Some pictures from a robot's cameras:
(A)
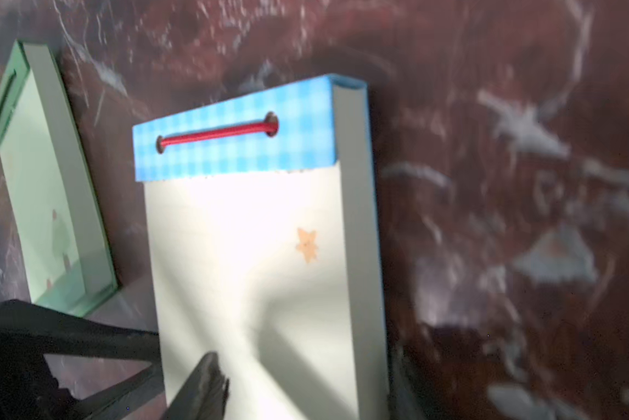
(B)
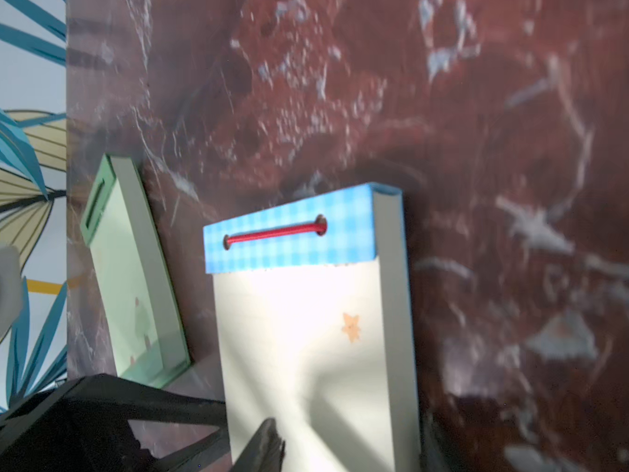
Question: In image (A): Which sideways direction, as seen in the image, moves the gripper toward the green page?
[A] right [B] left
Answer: B

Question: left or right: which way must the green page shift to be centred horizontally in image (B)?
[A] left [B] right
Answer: B

